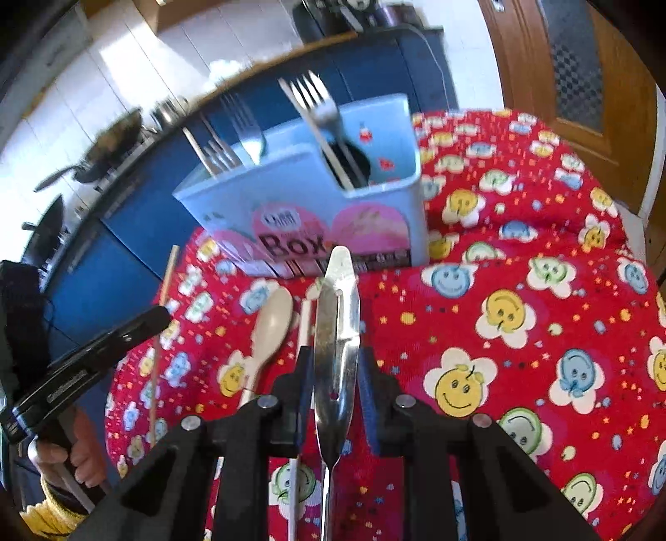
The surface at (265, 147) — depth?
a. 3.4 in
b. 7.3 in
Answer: b. 7.3 in
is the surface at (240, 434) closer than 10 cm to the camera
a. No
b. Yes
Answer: b. Yes
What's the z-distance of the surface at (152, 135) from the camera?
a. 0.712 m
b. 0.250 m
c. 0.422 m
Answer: a. 0.712 m
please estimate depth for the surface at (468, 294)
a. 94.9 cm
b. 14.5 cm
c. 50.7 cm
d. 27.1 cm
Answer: b. 14.5 cm
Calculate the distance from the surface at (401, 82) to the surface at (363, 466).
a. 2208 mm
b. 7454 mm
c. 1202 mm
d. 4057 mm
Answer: c. 1202 mm
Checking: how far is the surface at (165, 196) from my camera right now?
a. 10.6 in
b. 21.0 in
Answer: b. 21.0 in
